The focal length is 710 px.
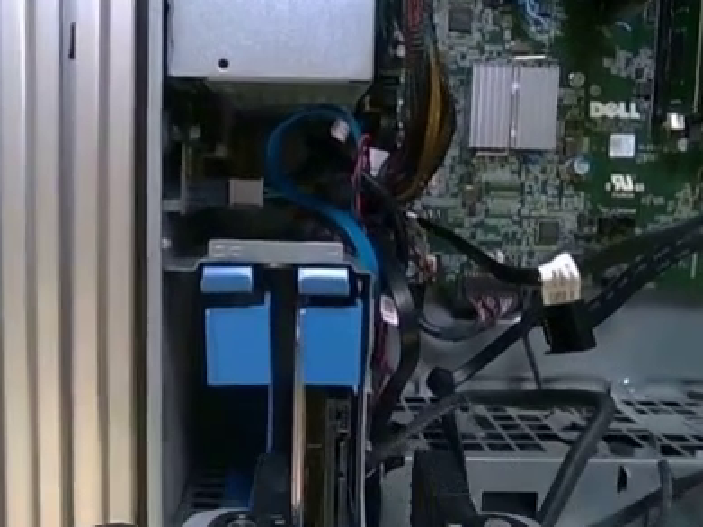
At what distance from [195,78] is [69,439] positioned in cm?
25.6

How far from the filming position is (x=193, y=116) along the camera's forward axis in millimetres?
239

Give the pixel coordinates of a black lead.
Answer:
(561, 292)

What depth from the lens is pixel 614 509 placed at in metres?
0.309

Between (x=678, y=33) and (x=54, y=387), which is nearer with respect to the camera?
(x=678, y=33)

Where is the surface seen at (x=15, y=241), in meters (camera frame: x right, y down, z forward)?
(-0.181, -0.012, 0.370)

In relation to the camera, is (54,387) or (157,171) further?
(54,387)

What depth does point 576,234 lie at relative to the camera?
0.376 metres

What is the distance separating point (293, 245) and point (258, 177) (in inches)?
2.53

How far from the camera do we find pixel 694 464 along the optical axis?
302 mm

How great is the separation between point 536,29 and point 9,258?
29.9cm

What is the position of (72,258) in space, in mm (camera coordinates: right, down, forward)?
(-151, -3, 374)

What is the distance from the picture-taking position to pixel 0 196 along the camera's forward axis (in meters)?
0.366

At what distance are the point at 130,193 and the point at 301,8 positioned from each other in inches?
7.75

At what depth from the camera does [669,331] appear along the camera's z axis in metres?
0.400

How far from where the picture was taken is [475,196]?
365mm

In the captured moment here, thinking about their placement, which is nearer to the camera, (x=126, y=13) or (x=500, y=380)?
(x=126, y=13)

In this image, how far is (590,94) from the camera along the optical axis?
36.7cm

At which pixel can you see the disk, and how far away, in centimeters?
[333,477], 24.5 centimeters
